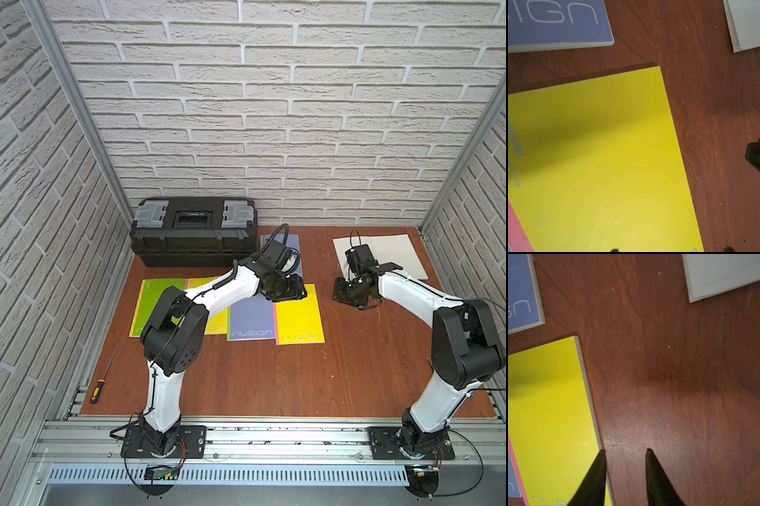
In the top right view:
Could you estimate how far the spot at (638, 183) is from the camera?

17.7 cm

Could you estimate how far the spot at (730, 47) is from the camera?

22.4 cm

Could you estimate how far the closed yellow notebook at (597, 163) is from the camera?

16.5 cm

